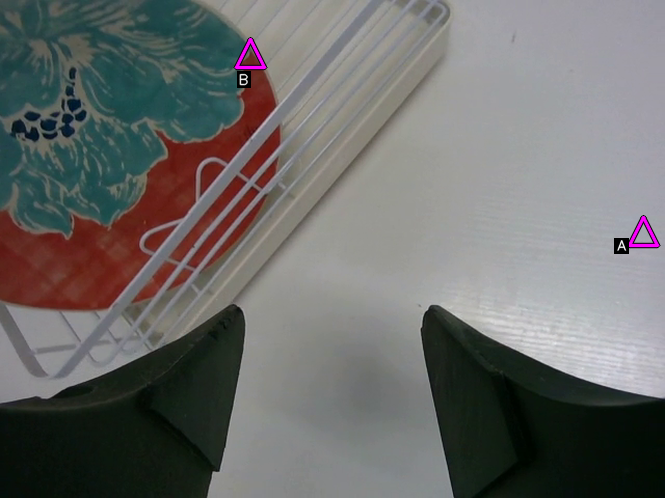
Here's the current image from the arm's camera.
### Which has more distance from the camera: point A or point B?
It's point A.

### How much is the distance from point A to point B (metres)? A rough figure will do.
My estimate is 0.30 m.

